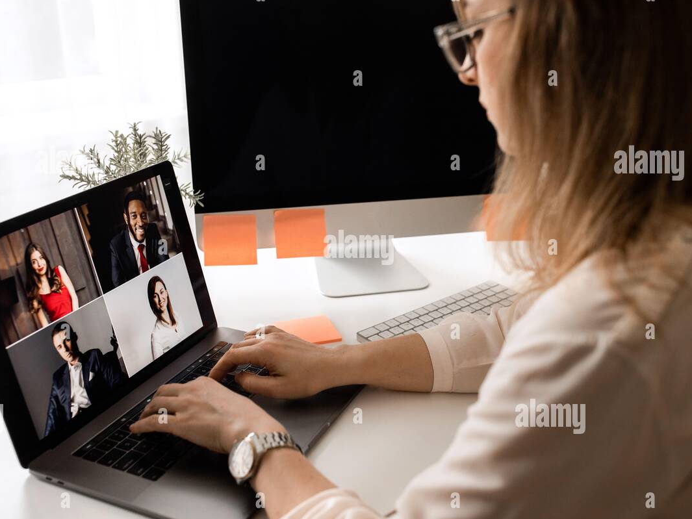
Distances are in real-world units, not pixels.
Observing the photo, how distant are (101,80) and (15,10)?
0.29 m

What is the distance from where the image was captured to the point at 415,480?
1.88ft

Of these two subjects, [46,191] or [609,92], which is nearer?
[609,92]

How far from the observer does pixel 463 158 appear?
3.90 feet

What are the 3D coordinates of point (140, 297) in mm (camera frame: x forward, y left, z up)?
(867, 260, -49)

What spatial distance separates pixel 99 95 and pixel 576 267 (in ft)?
6.06

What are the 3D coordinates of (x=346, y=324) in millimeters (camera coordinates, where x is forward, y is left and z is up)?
(1065, -1, -102)

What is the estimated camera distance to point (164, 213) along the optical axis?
940 mm

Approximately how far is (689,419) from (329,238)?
29.4 inches

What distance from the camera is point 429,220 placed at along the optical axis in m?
1.20

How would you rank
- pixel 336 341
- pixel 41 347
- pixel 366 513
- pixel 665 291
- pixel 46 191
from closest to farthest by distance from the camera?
pixel 665 291, pixel 366 513, pixel 41 347, pixel 336 341, pixel 46 191

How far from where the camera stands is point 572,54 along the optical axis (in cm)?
54

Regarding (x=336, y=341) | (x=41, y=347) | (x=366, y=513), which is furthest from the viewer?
(x=336, y=341)

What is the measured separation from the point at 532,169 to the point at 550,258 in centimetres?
12

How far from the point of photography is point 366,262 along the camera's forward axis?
4.19ft

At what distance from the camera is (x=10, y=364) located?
0.69 m

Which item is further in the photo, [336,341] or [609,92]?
[336,341]

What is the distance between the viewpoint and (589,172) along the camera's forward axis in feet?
1.88

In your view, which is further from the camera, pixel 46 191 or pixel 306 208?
pixel 46 191

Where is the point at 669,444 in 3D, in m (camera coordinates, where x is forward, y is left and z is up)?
(0.50, -0.24, -0.14)

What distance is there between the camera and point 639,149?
55cm

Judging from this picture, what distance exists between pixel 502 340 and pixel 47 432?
1.87 feet

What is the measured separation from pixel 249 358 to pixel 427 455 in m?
0.26
